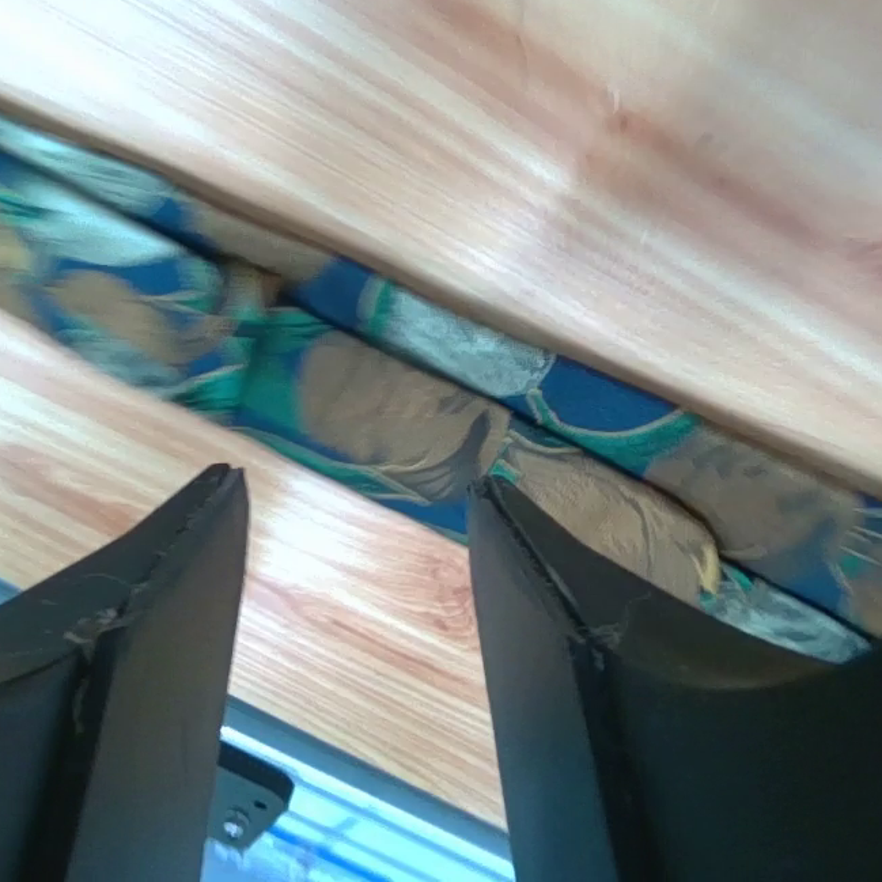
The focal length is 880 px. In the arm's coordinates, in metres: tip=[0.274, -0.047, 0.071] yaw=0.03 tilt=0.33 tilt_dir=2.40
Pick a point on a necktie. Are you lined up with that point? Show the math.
Necktie: at (377, 404)
Where the gripper would land: (415, 318)
Error right in the picture ~ -0.009 m
Error up in the picture ~ -0.026 m
Picture right, in the arm's axes = (cos(yaw), sin(yaw)) = (cos(0.03), sin(0.03)) = (1.000, 0.030)
Picture up, in the arm's axes = (-sin(yaw), cos(yaw)) = (-0.030, 1.000)
Move = error right * picture right + error up * picture up = -0.009 * (1.000, 0.030) + (-0.026) * (-0.030, 1.000) = (-0.008, -0.026) m
Goal = tip + move = (0.274, -0.047) + (-0.008, -0.026) = (0.266, -0.073) m
Distance to move = sqrt((-0.008)**2 + (-0.026)**2) = 0.027 m
Lined up (within 0.02 m)? 0.027 >= 0.02, so no
